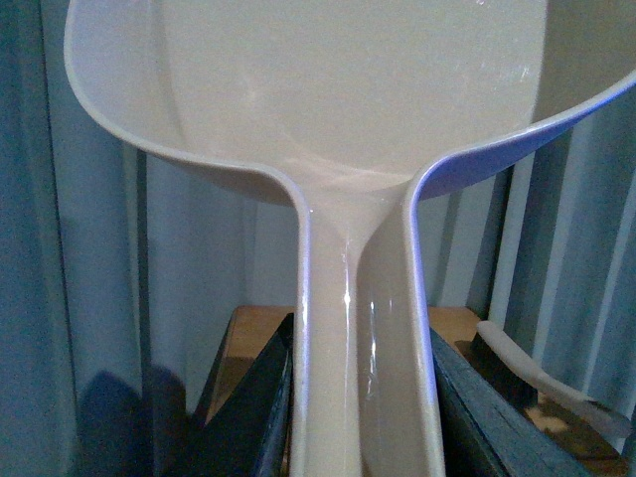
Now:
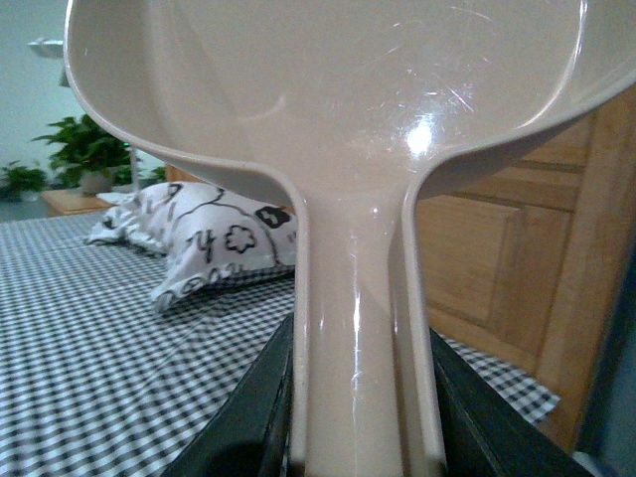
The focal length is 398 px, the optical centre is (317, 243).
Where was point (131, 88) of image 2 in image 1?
[127, 95]
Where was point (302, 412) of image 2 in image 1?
moved
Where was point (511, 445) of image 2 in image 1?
on the gripper
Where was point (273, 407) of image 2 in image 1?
on the gripper
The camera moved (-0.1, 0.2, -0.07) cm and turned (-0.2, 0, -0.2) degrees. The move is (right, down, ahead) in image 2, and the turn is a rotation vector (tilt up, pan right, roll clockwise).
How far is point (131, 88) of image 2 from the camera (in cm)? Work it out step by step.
Same point in image 1: (127, 95)
Lens distortion: small
With the camera's turn undone = (127, 95) rotated by (0.2, 0, 0.2) degrees = (127, 93)
Parallax in y = 93 - 88 = 5 px, too small to triangulate
Depth ≈ 17.2 cm
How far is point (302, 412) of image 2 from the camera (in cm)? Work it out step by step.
Same point in image 1: it moved, so can't triangulate
Depth ≈ 7.4 cm
